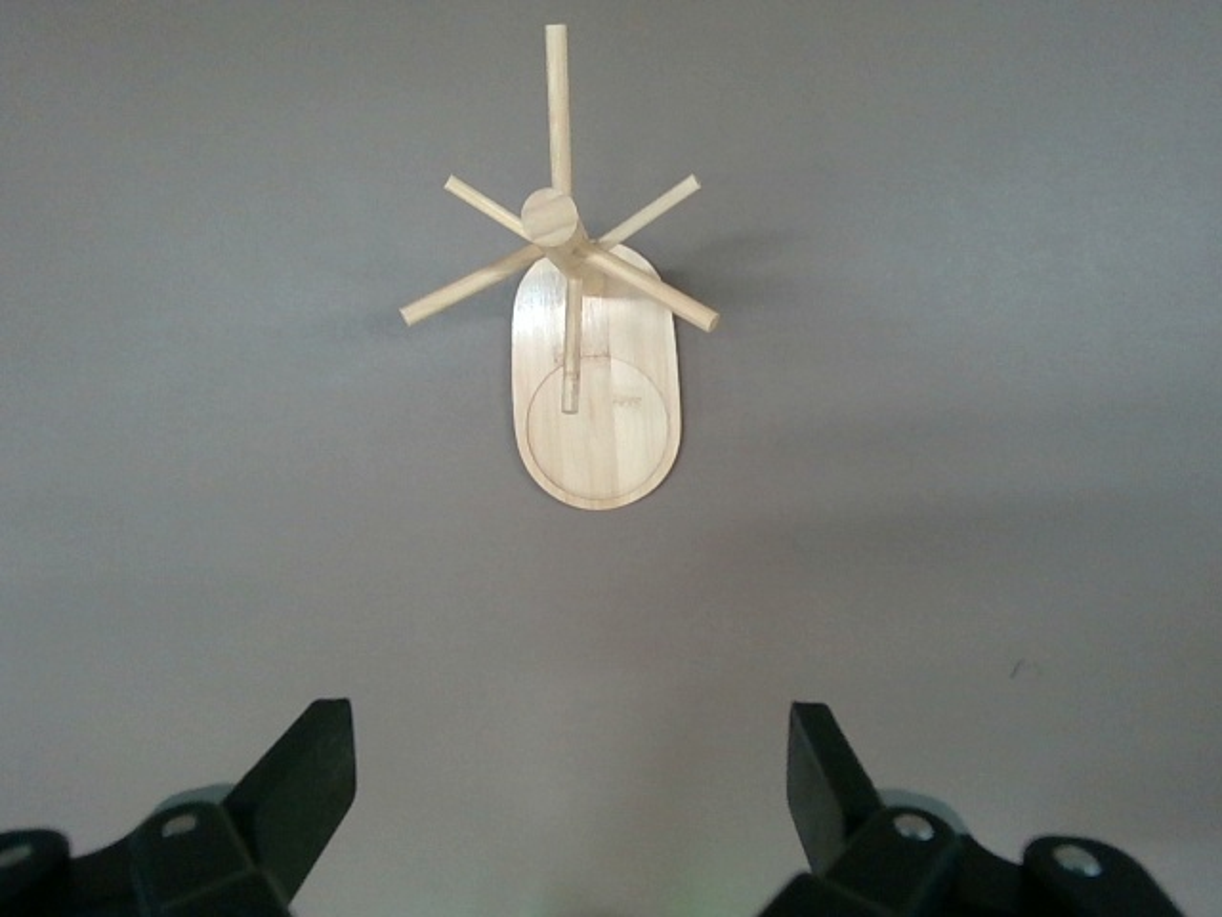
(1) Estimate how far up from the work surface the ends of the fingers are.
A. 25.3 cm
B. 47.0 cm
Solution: B
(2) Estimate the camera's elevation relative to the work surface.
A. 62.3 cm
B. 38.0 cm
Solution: A
